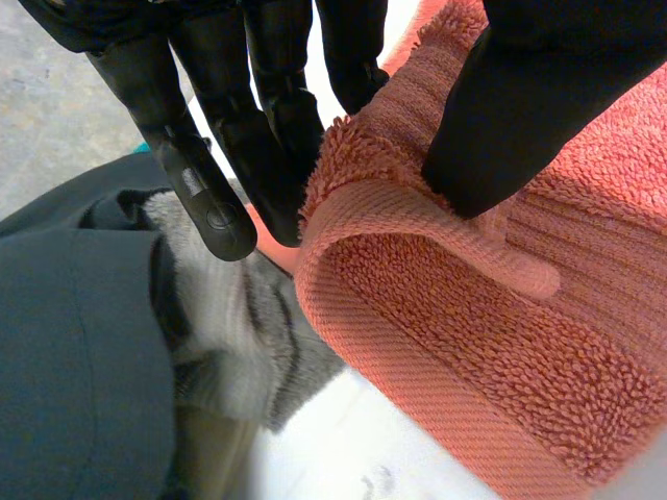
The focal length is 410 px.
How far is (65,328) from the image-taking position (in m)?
0.150

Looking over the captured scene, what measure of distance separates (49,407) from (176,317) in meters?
0.053

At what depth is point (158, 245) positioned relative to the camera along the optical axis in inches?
6.15

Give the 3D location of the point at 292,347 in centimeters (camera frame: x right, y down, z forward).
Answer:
(-1.9, 4.2, 18.3)

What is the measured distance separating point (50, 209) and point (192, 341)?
0.169m

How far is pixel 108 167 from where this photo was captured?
27.5cm

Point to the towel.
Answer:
(459,345)

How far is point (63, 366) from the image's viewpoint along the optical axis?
147 mm

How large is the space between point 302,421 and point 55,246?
12.3 centimetres

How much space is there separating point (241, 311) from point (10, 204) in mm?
532

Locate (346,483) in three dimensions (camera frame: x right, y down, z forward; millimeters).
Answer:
(5, 88, 156)

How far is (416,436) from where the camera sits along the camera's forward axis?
15.1 centimetres

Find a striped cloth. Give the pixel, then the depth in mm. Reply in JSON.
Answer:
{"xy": [230, 333], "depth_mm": 169}

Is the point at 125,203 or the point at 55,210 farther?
the point at 55,210

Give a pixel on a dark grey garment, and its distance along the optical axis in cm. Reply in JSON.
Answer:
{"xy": [73, 345], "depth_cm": 14.9}

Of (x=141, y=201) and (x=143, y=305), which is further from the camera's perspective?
(x=141, y=201)

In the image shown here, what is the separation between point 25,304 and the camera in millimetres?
151

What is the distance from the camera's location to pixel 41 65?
49.5 centimetres

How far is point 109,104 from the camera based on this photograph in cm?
54.7

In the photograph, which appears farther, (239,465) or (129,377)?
(239,465)
